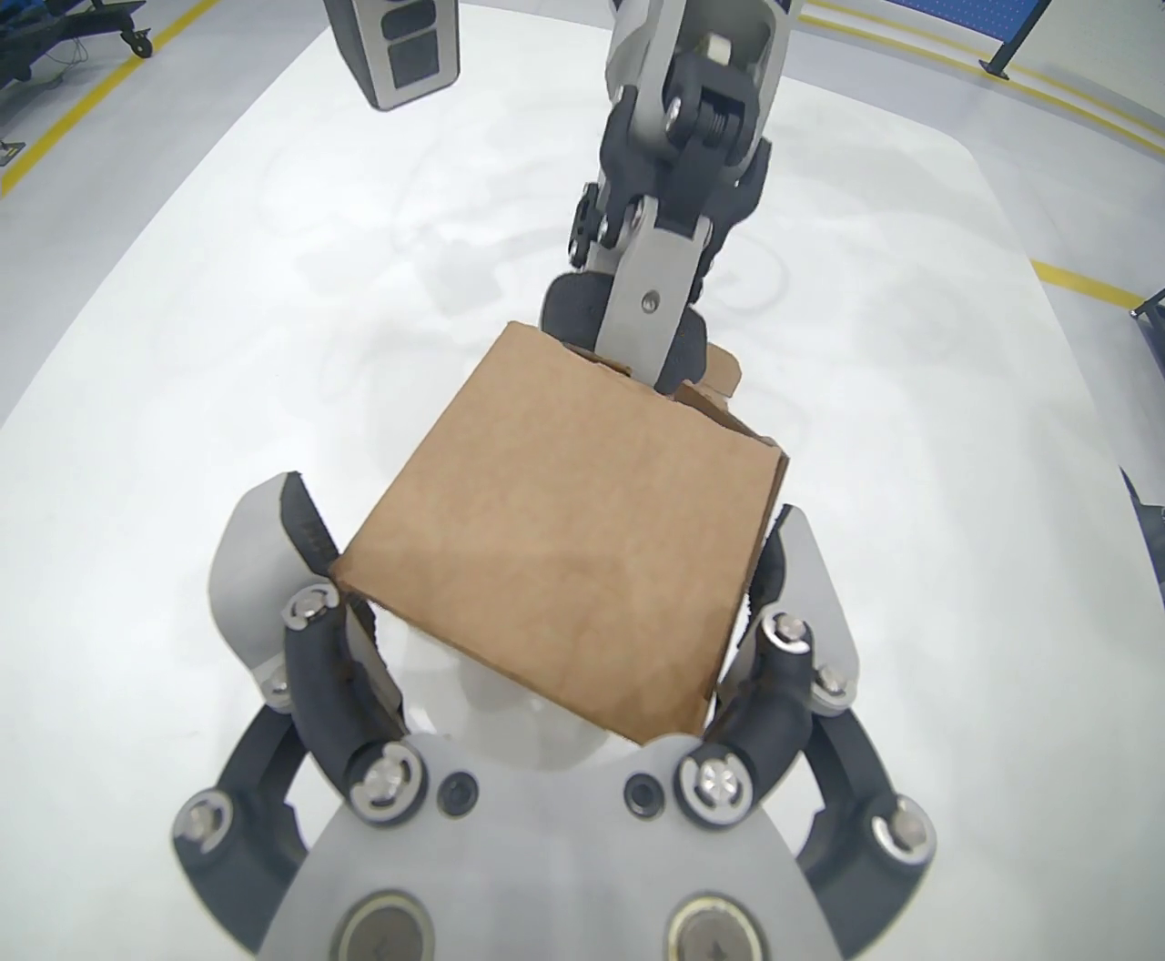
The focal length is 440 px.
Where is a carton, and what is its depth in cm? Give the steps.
Location: (565, 545)
Edge pixels: (439, 418), (746, 584)
Size in the image = √((746 − 439)² + (584 − 418)²) = 349 px
True size ≈ 8.2 cm
Distance from the camera = focal length × true size / size in the image = 440 × 8.2 / 349 = 10.3 cm
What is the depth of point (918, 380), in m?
0.244
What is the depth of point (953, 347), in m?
0.261
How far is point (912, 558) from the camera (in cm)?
19.7
